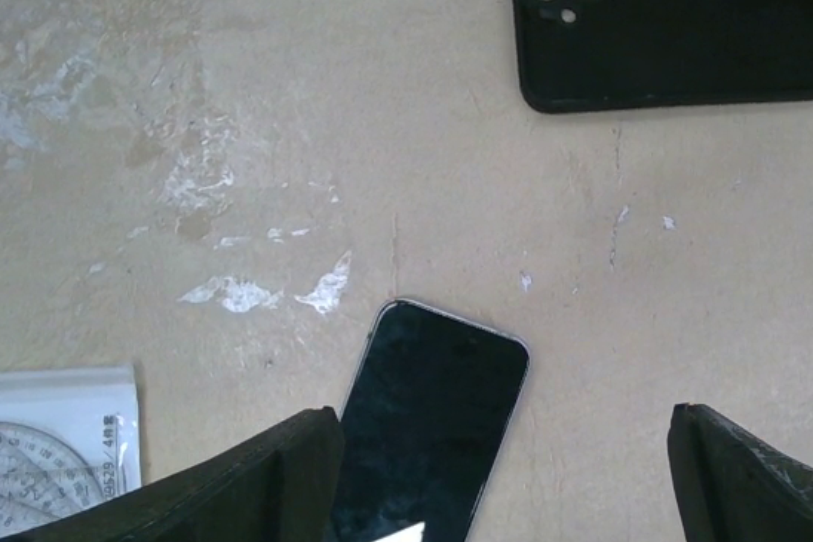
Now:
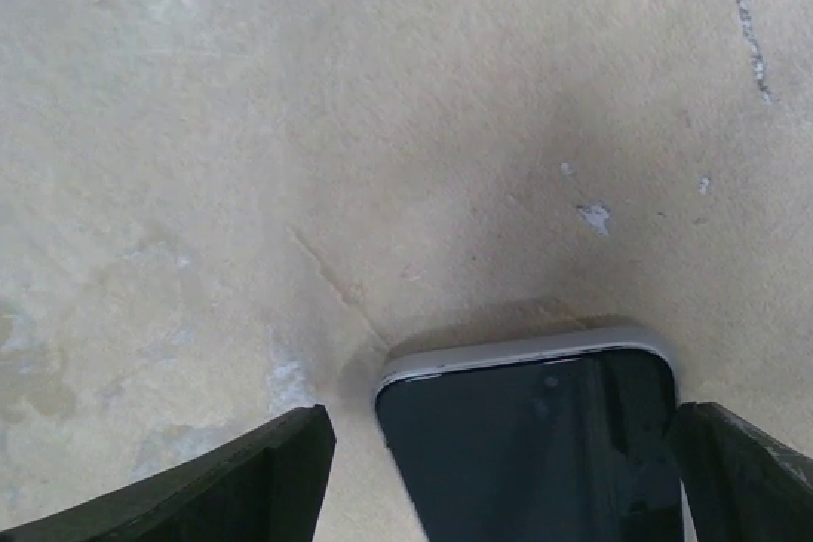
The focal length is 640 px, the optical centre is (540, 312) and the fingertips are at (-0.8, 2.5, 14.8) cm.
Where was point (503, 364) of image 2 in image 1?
[455, 319]
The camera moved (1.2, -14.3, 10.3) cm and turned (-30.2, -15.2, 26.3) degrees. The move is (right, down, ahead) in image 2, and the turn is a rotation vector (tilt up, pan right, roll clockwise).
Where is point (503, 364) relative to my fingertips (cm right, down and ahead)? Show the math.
Match in image 1: (455, 319)
Lens distortion: small
Without the rotation = (455, 319) rotated by (30.2, 15.2, -26.3) degrees = (552, -37)
Shift in y = -37 − 364 = -401 px
Pixels from centre = -37 − 312 = -349 px
Depth = (focal length × move down − pixels from centre × move ahead) / shift = (640 × (-14.3) − (-349) × 10.3) / (-401) = (-9152 − (-3594.7)) / (-401) = -5557.3 / (-401) = 13.9 cm
Right of the camera = (x − centre x) × depth / focal length = (503 − 540) × 13.9 / 640 = -0.8 cm
Down from the camera = (y − centre y) × depth / focal length = (364 − 312) × 13.9 / 640 = 1.1 cm
Offset = (right, down, depth) − fingertips = (-0.8, 1.1, 13.9) − (-0.8, 2.5, 14.8) = (0.0, -1.4, -0.9) cm
Would closing now pinch that exact spot? maybe
